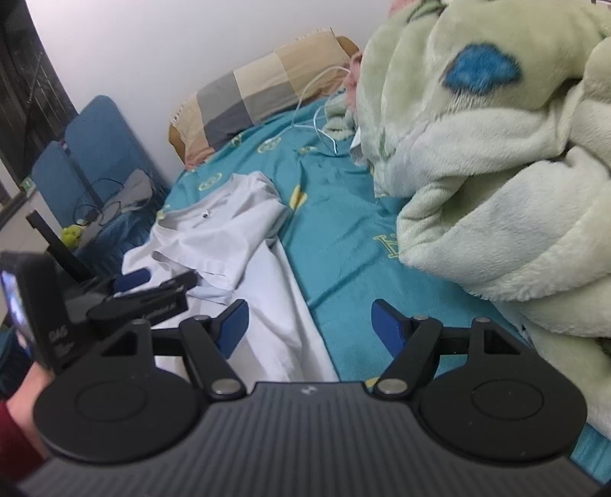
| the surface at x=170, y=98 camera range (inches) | 40.2 |
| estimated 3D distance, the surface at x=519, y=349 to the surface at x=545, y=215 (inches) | 3.1 |
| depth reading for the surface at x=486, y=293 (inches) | 5.7 |
